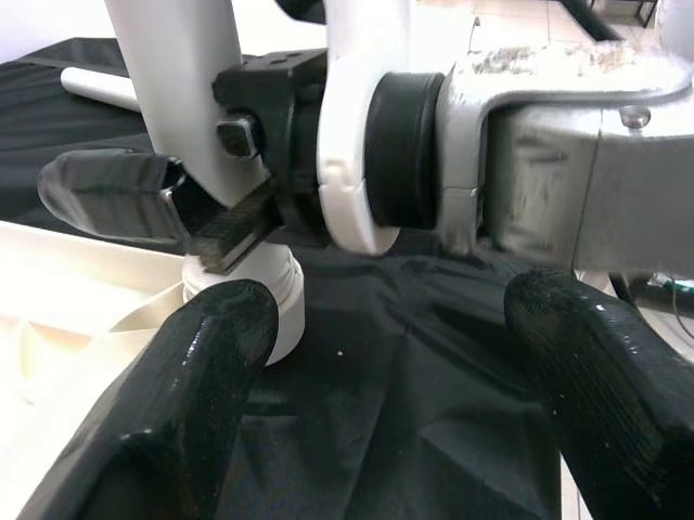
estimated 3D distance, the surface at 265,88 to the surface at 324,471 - 14.4 cm
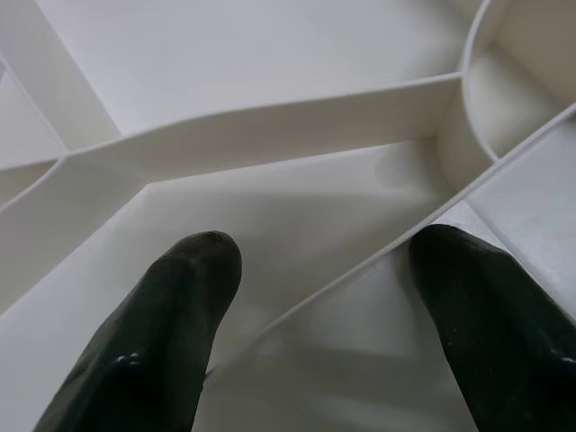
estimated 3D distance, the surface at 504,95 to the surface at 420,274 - 6.5 cm
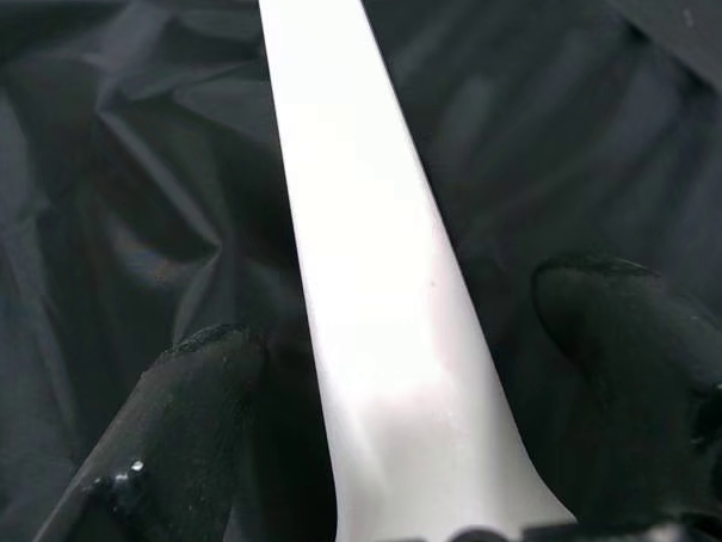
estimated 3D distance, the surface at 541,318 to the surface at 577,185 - 4.0 cm
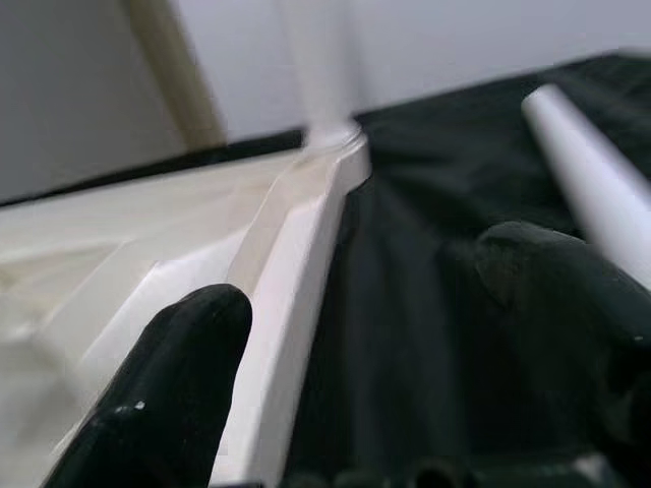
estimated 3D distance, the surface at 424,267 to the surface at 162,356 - 20.5 cm
